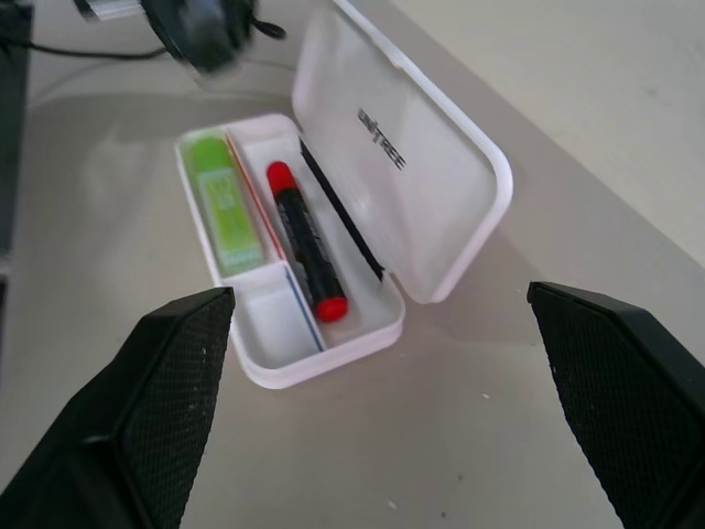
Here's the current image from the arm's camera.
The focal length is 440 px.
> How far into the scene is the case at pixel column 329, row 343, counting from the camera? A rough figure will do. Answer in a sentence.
I'd estimate 223 millimetres.
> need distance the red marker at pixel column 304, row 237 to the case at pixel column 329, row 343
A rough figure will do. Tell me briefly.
62 millimetres
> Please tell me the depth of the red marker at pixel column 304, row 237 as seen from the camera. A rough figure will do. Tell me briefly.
About 245 millimetres.
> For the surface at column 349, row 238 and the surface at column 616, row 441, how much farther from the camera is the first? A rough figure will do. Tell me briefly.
By about 196 millimetres.
